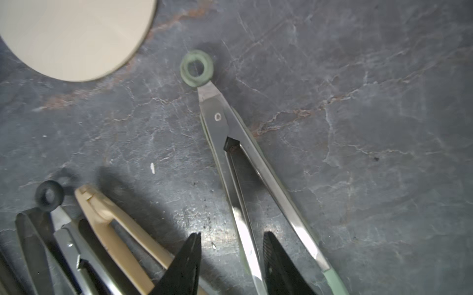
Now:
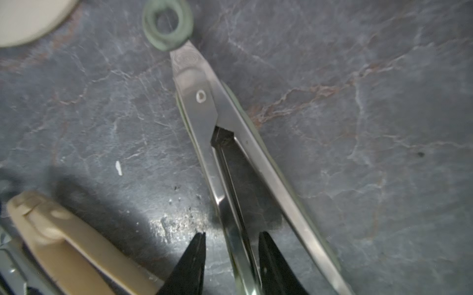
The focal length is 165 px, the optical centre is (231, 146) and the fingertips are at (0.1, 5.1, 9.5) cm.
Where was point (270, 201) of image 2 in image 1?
[266, 194]
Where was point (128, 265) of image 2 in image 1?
[156, 245]
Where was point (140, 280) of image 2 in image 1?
[165, 256]
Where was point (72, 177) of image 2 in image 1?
[116, 175]
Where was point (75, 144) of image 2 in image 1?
[121, 150]
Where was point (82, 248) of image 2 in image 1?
[126, 227]
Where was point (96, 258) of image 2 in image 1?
[136, 234]
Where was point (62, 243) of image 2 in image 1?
[112, 222]
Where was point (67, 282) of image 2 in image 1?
[115, 252]
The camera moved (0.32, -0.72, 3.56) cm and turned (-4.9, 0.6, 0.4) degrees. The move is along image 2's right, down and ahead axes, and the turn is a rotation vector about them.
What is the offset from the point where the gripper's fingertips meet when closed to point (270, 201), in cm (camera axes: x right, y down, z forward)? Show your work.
Match in image 1: (266, 194)
Lens distortion: small
Without the rotation = (266, 194) rotated by (4.9, -0.6, -0.4) degrees = (264, 179)
Disparity in y = 179 − 201 = -22 px
Pixels from centre = 179 − 146 = 33 px
Depth = (focal length × move down − pixels from centre × move ahead) / disparity = (165 × (-0.72) − 33 × 3.56) / (-22) = (-118.8 − 117.48) / (-22) = -236.28 / (-22) = 10.7 cm
Right of the camera ≈ 2.5 cm
Down from the camera ≈ 3.3 cm
From the fingertips = (right, down, depth) − fingertips = (2.5, 3.3, 10.7) − (0.1, 5.1, 9.5) = (2.4, -1.8, 1.2) cm
Would the fingertips close on that exact spot? no
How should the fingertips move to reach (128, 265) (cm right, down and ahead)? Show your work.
Match in image 1: (156, 245)
Lens distortion: small
Without the rotation = (156, 245) rotated by (4.9, -0.6, -0.4) degrees = (158, 228)
Disparity in y = 228 − 265 = -37 px
Pixels from centre = 228 − 146 = 82 px
Depth = (focal length × move down − pixels from centre × move ahead) / disparity = (165 × (-0.72) − 82 × 3.56) / (-37) = (-118.8 − 291.92) / (-37) = -410.72 / (-37) = 11.1 cm
Right of the camera ≈ -6.9 cm
Down from the camera ≈ 7.4 cm
From the fingertips = (right, down, depth) − fingertips = (-6.9, 7.4, 11.1) − (0.1, 5.1, 9.5) = (-7.0, 2.3, 1.6) cm
Would the fingertips close on that exact spot? no
